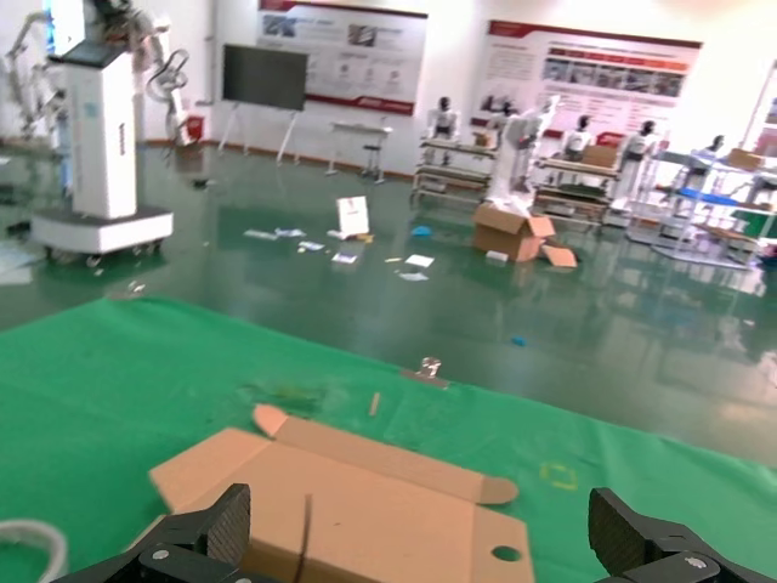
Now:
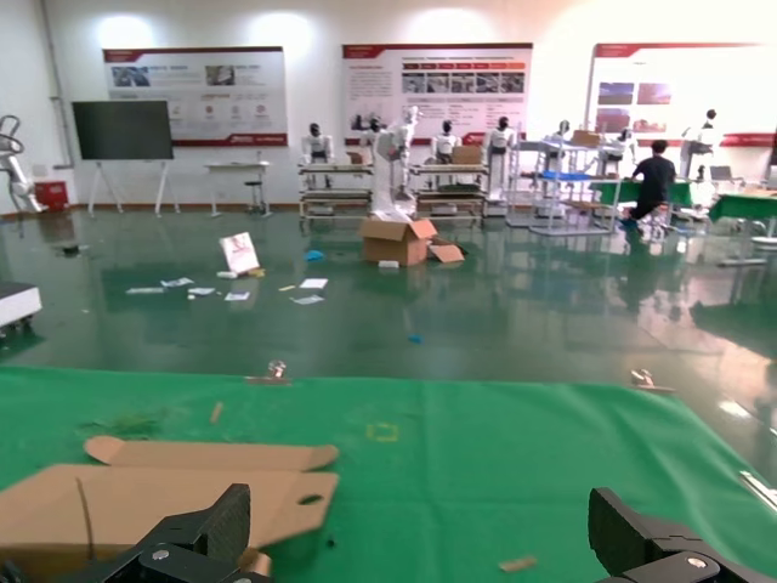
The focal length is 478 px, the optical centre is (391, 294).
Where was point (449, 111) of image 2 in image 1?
[589, 105]
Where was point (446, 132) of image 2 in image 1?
[581, 128]
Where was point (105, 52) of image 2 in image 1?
[261, 0]
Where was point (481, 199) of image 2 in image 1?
[604, 206]
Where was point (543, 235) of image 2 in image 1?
[665, 256]
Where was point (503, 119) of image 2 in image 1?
[649, 123]
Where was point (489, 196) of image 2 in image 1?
[613, 203]
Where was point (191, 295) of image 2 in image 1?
[301, 248]
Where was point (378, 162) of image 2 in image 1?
[504, 148]
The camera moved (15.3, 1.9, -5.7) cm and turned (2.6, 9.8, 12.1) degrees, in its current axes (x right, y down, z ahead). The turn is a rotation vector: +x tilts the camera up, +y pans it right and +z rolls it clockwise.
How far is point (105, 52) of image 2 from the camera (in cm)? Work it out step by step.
In image 1: (261, 0)
Lens distortion: small
Corrected for the turn = (261, 0) rotated by (-2.6, -9.8, -12.1) degrees = (112, 52)
Shift in x = 112 - 105 = 7 px, too small to triangulate
Depth ≈ 688.6 cm
